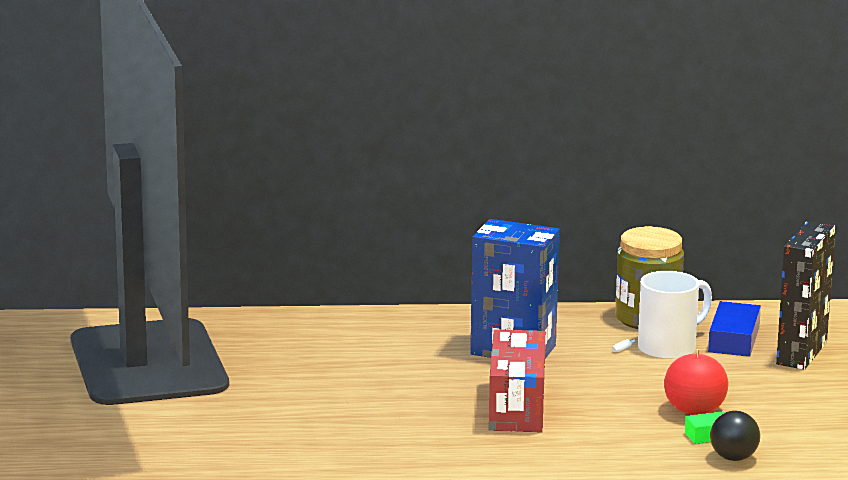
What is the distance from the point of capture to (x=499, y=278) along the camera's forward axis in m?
3.088

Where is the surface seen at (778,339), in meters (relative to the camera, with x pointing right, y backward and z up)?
(0.439, -3.108, -0.123)

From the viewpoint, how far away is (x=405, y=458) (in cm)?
286.8

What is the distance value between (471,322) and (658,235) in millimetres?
279

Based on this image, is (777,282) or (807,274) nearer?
(807,274)

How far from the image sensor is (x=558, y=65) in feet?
11.307

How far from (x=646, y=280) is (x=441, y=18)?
50.5cm

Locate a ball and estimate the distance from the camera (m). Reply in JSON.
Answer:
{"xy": [735, 435], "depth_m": 2.838}

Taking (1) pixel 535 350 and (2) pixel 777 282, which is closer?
(1) pixel 535 350

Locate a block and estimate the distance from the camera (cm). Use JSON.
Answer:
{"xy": [734, 328], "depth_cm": 314.8}

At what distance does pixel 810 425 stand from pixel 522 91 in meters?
0.727

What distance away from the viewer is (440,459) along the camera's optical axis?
9.406 ft

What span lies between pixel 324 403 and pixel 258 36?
63.0 centimetres

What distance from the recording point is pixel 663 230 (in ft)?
10.597

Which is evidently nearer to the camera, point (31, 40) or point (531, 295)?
point (531, 295)

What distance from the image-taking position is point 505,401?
292.2 cm

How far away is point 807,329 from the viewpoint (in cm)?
308.6

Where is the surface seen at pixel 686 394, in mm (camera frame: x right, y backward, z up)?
(308, -2948, -181)

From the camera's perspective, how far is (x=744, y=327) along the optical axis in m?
3.152
